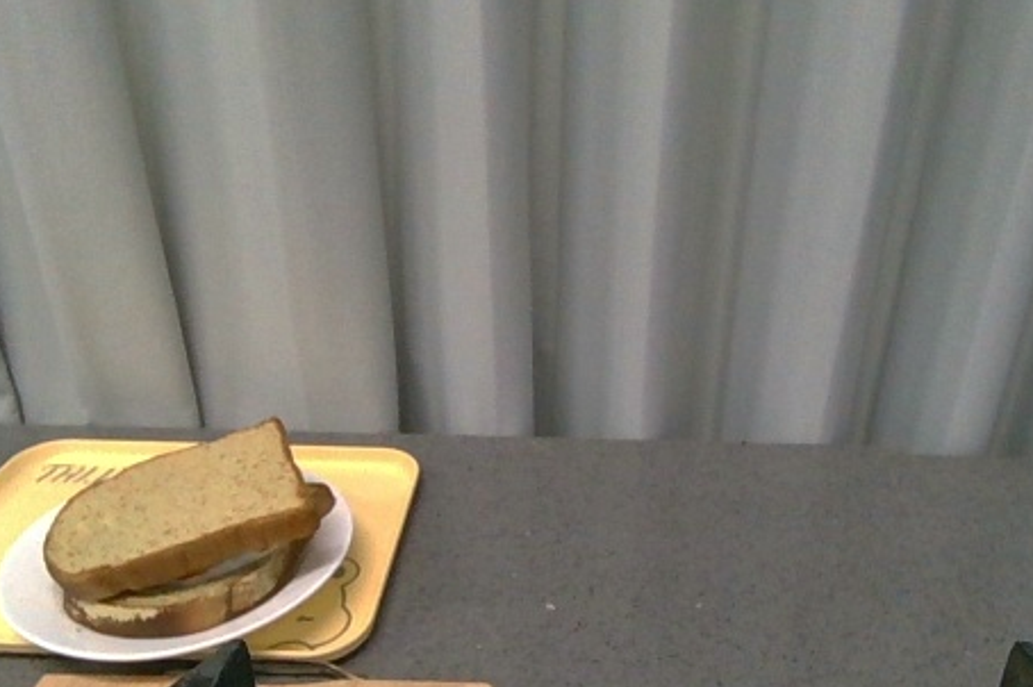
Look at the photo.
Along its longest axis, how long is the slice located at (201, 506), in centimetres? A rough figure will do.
Approximately 14 cm
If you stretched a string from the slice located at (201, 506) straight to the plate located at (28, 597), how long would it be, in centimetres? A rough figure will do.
Approximately 12 cm
